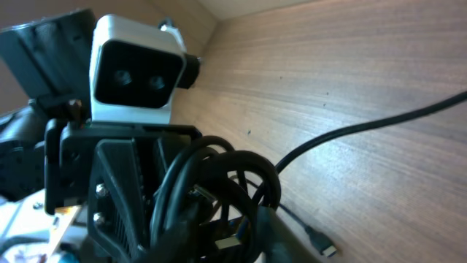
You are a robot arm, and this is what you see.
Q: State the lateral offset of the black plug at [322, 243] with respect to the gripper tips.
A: right 11.4 centimeters
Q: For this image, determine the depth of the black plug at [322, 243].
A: 29.7 centimeters
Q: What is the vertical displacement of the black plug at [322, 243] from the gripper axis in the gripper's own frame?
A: down 18.2 centimeters
